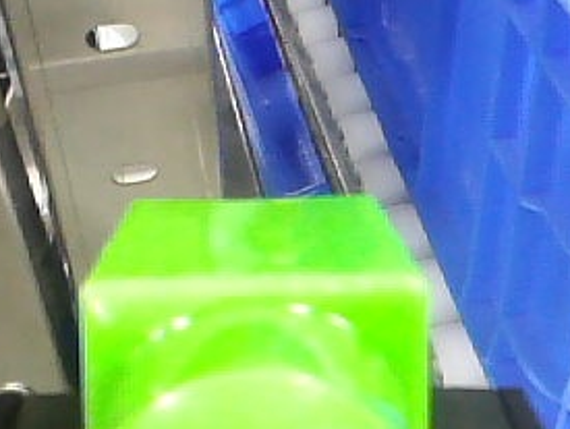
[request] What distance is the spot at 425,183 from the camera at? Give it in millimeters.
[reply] approx. 421 millimeters
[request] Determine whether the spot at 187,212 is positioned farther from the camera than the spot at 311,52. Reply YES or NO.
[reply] NO
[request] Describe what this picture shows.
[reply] A bright green block is seen up close in front of a slotted metal panel, a row of white rollers and blue plastic surfaces.
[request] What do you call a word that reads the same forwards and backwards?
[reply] A palindrome
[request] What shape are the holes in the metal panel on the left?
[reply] The holes in the metal panel are elongated ovals with rounded ends.
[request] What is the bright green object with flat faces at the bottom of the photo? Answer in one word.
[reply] Block
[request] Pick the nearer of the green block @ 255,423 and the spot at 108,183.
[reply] the green block @ 255,423
